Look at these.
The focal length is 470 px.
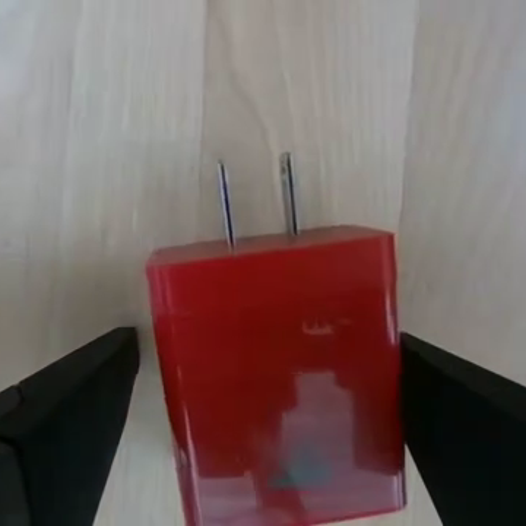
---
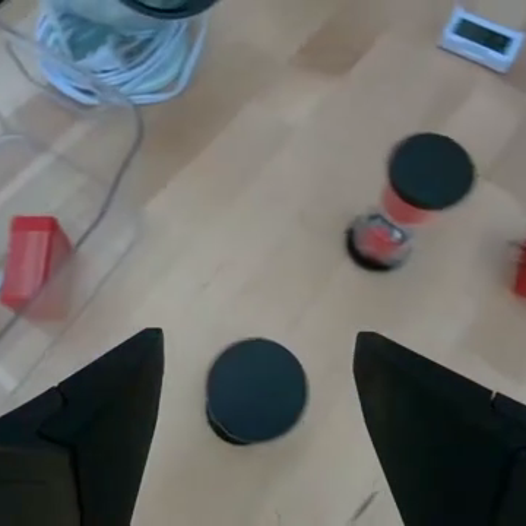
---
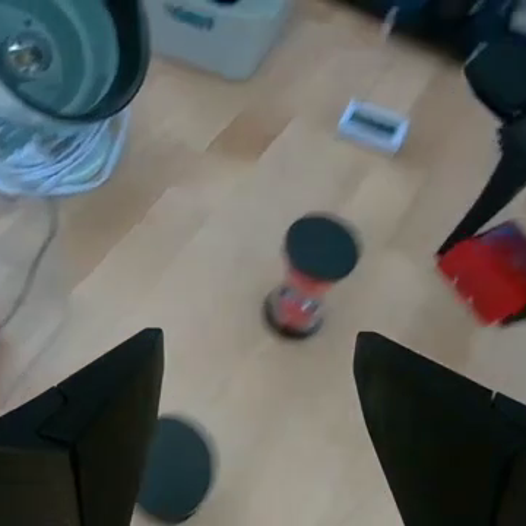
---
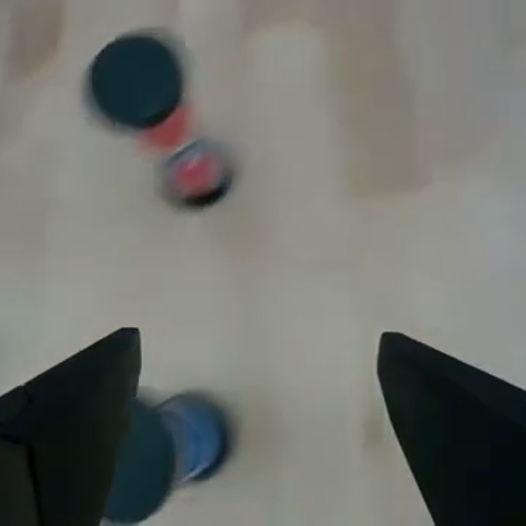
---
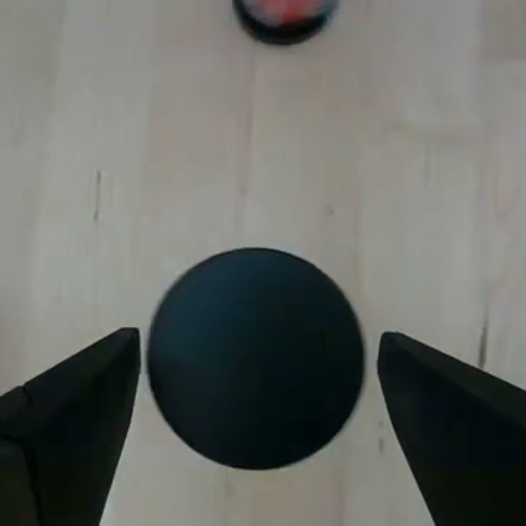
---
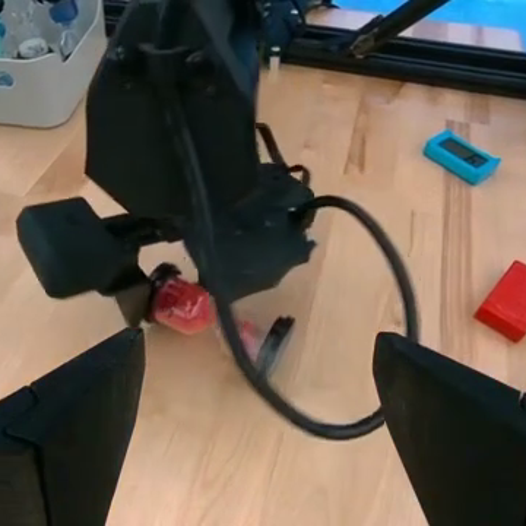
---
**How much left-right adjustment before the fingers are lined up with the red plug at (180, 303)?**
left 1.2 inches

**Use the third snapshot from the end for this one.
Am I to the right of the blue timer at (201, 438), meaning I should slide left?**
yes

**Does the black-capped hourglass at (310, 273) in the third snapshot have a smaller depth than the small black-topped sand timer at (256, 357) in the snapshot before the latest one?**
no

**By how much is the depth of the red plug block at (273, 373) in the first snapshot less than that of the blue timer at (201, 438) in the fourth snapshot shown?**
5.7 inches

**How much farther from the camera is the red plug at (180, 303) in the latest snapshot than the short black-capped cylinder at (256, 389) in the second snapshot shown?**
2.8 inches

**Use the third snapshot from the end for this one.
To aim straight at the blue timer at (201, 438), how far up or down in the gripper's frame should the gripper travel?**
down 4.0 inches

